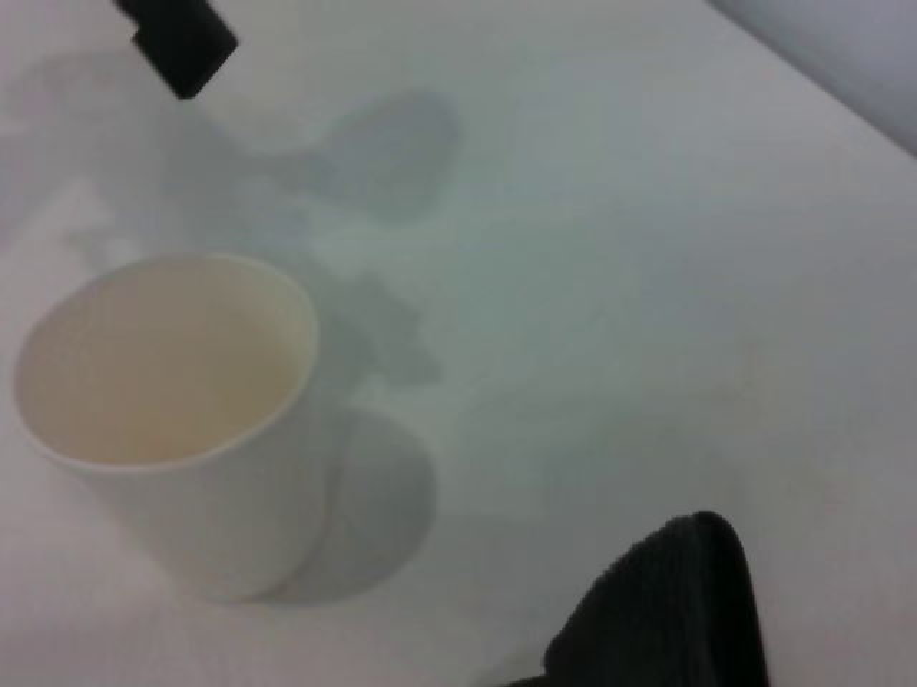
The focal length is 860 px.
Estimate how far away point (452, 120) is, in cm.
41.6
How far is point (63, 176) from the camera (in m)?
0.400
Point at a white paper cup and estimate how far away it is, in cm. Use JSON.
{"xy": [221, 471], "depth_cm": 19.9}
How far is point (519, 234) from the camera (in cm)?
36.1
